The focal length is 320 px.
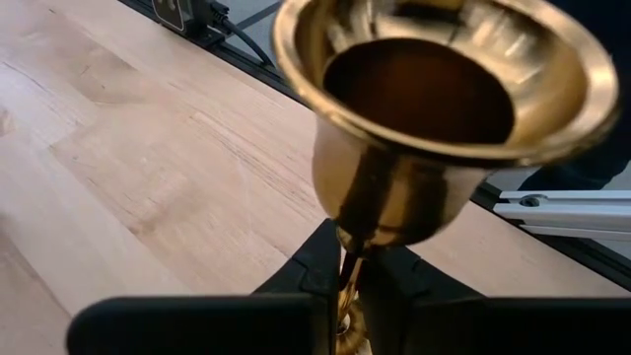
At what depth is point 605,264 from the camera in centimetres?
19.0

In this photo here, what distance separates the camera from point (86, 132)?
23.6 centimetres

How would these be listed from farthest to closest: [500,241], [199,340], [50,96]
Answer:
[50,96] → [500,241] → [199,340]

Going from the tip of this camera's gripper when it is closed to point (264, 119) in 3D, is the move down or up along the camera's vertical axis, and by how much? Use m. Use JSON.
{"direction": "up", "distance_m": 0.067}

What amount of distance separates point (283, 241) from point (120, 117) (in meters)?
0.167

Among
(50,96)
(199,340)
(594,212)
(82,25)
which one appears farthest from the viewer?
(82,25)

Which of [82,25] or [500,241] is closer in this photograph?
[500,241]

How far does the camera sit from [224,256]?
7.31 inches

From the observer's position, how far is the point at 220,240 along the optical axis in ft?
0.629

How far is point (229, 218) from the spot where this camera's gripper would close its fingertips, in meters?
0.112

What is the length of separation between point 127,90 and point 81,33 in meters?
0.111

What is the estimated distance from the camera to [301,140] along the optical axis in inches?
9.46

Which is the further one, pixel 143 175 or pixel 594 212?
pixel 143 175

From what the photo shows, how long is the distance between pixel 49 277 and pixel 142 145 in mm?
99

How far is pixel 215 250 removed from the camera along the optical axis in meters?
0.187

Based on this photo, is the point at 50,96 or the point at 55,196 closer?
the point at 55,196

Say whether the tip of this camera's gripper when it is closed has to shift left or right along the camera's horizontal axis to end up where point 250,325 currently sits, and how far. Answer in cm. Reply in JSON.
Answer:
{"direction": "left", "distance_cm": 1.8}

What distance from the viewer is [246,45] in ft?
1.001

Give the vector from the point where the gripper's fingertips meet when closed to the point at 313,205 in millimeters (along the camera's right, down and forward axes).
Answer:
(-13, -3, 98)

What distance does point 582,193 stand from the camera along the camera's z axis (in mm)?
176

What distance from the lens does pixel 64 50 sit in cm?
29.2

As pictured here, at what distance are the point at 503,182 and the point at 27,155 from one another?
0.334 m

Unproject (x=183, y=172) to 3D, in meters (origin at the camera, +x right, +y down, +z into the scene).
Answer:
(-0.092, -0.006, 0.219)

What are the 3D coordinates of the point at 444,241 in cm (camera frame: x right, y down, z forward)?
(7.8, 3.7, 19.7)

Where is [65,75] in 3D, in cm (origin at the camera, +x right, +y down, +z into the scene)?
(-21.8, -9.1, 27.2)

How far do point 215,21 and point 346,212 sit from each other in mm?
277

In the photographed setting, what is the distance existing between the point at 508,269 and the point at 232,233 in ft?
0.546
